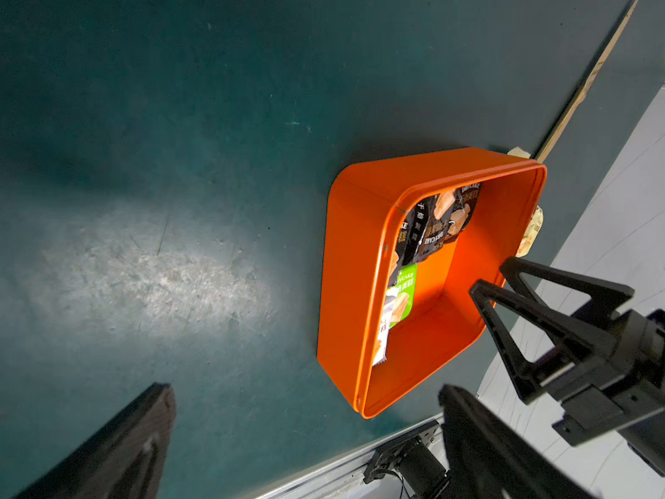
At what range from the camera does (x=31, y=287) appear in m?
0.11

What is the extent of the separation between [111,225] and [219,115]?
68mm

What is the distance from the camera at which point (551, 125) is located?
1.139 feet

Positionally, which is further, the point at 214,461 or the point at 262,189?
the point at 214,461

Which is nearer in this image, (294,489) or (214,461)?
(214,461)

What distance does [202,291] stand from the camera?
16.2 centimetres

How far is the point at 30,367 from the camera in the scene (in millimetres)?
123

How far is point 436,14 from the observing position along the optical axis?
183mm

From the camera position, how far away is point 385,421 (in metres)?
0.43

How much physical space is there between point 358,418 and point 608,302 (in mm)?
277

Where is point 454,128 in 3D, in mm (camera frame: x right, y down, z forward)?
(99, -93, 243)

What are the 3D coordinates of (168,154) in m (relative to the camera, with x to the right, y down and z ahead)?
(-0.075, -0.041, 0.123)

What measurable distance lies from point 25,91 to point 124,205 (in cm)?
4.7

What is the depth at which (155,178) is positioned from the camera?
12.4 centimetres

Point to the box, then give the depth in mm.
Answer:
(349, 269), 186 mm

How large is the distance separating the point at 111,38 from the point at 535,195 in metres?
0.29

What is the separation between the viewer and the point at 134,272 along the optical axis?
135 mm

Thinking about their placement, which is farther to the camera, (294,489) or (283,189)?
(294,489)
